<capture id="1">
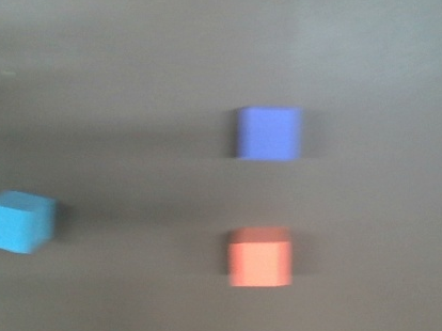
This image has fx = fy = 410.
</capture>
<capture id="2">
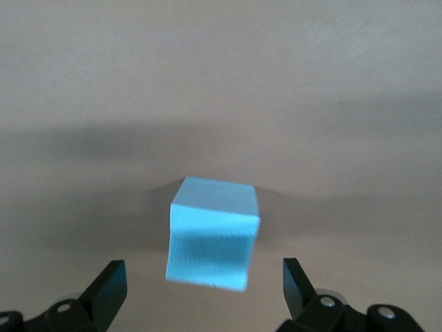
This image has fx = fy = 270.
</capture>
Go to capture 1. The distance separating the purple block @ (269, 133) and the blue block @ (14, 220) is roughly 0.346 metres.
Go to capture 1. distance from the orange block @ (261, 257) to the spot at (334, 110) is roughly 0.212 metres
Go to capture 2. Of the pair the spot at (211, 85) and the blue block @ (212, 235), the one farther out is the spot at (211, 85).
